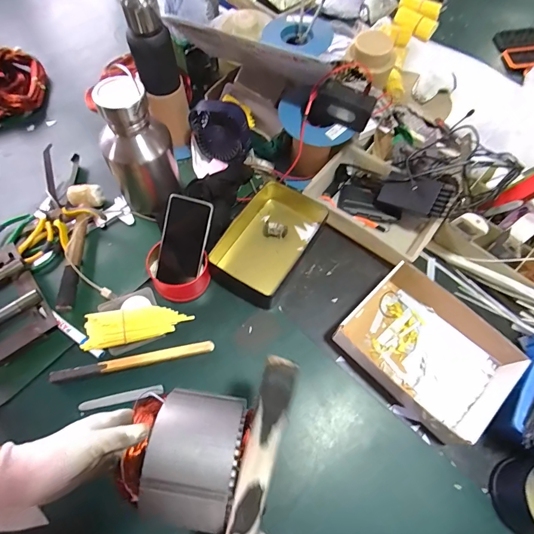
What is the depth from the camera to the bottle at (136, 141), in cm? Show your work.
Edge pixels: (98, 82), (163, 211)
Real size across the view ≈ 26.2 cm
Size in the image = sqrt((163 - 98)^2 + (211 - 82)^2) = 144 px
Focal length ≈ 360 px
Depth = focal length * real size / size in the image = 360 * 26.2 / 144 = 65.5 cm
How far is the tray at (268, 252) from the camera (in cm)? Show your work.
Edge pixels: (296, 190), (232, 291)
Real size across the view ≈ 23.1 cm
Size in the image = sqrt((296 - 232)^2 + (291 - 190)^2) = 120 px
Depth = focal length * real size / size in the image = 360 * 23.1 / 120 = 69.3 cm
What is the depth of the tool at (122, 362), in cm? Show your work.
Edge pixels: (49, 378), (215, 345)
Real size across the view ≈ 28.1 cm
Size in the image = sqrt((215 - 49)^2 + (378 - 345)^2) = 169 px
Depth = focal length * real size / size in the image = 360 * 28.1 / 169 = 59.9 cm
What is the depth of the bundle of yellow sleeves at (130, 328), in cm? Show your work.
Edge pixels: (86, 333), (194, 318)
Real size across the view ≈ 18.5 cm
Size in the image = sqrt((194 - 86)^2 + (333 - 318)^2) = 109 px
Depth = focal length * real size / size in the image = 360 * 18.5 / 109 = 61.1 cm
